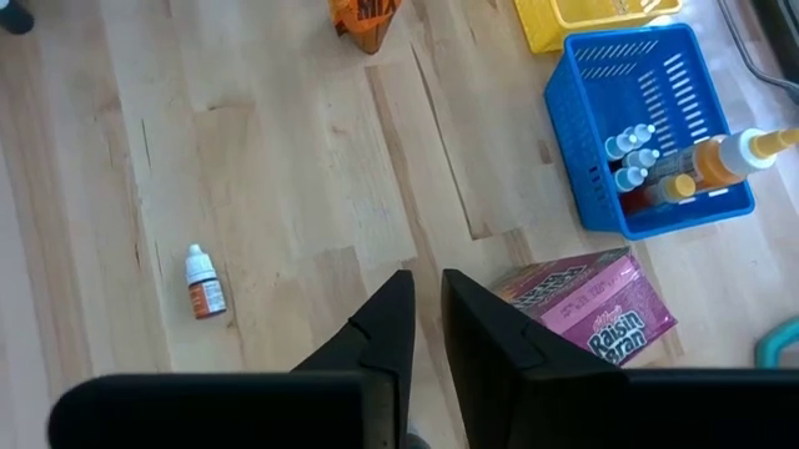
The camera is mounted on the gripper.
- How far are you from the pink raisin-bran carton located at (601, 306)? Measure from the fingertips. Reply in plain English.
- Roughly 11.1 centimeters.
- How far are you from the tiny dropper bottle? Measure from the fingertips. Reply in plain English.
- Roughly 19.9 centimeters.
